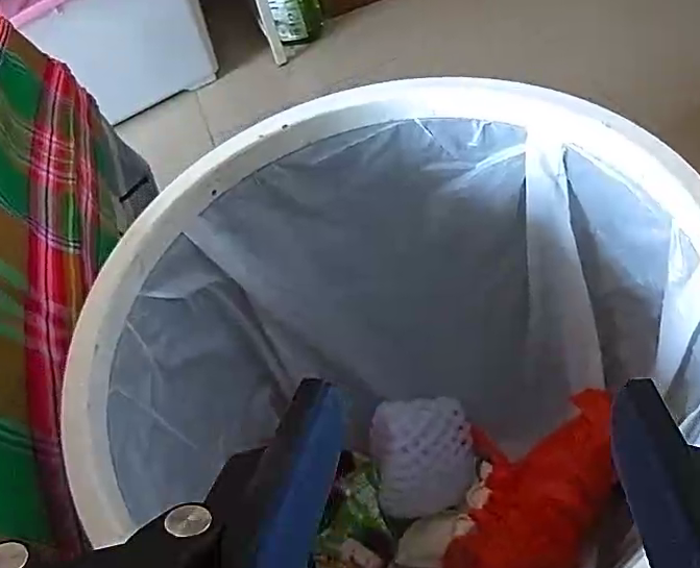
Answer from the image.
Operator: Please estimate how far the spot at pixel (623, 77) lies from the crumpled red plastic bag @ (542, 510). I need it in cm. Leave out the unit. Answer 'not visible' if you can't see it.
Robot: 90.1
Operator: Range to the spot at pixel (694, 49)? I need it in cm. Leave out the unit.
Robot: 95.5
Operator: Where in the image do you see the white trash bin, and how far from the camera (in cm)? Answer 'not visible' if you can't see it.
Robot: (424, 282), 31.8 cm
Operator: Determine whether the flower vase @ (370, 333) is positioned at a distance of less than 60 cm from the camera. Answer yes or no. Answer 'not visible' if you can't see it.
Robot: not visible
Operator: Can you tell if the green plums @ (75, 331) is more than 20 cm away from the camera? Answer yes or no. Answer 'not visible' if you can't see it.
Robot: not visible
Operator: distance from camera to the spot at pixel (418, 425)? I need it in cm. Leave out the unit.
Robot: 32.2
